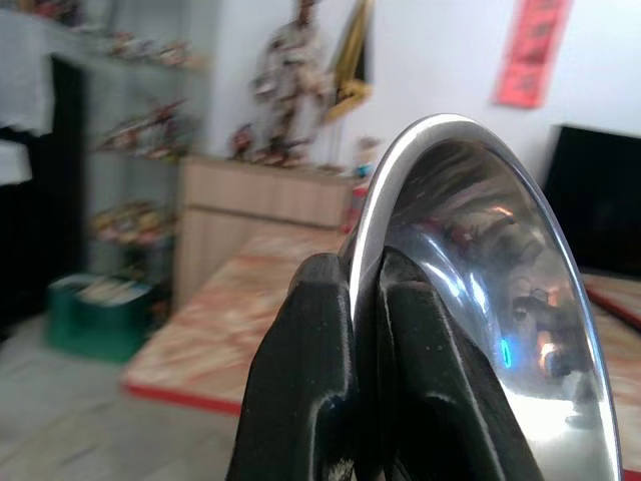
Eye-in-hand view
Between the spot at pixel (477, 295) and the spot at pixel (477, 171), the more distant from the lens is the spot at pixel (477, 295).
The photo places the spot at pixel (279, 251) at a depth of 100.1 cm.
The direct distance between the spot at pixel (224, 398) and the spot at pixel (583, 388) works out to 35.7 cm.
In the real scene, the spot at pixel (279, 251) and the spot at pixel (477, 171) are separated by 85.6 cm, point to point.
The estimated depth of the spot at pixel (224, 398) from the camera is 44.4 cm.
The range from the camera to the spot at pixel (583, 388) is 19.7 cm.
